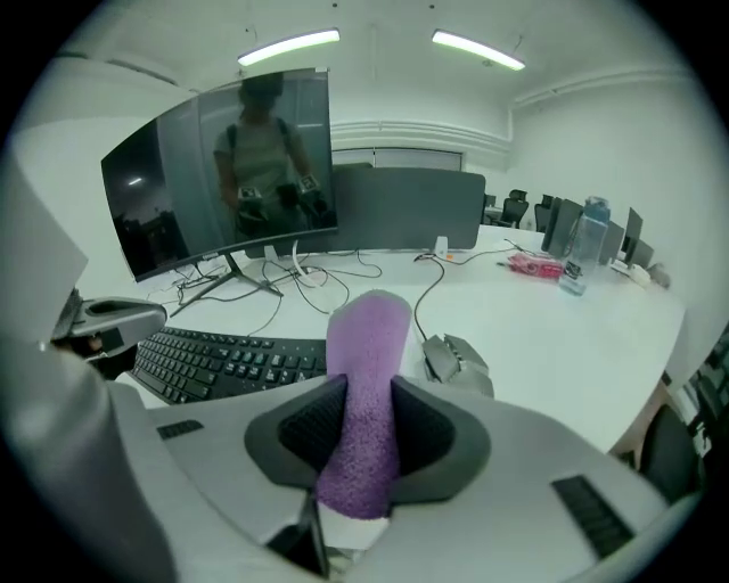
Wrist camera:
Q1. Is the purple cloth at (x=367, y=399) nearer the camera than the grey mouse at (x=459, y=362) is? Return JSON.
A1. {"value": true}

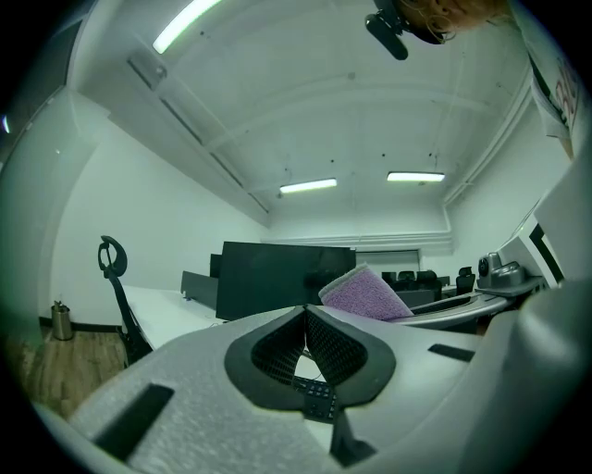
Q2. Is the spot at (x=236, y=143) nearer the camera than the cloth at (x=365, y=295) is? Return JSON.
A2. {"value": false}

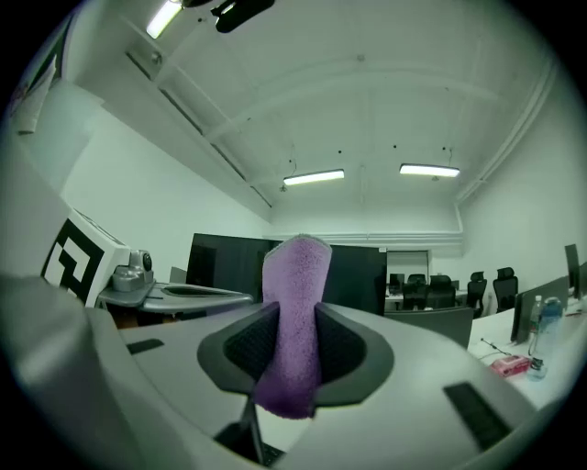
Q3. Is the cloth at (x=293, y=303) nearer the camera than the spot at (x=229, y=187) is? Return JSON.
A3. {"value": true}

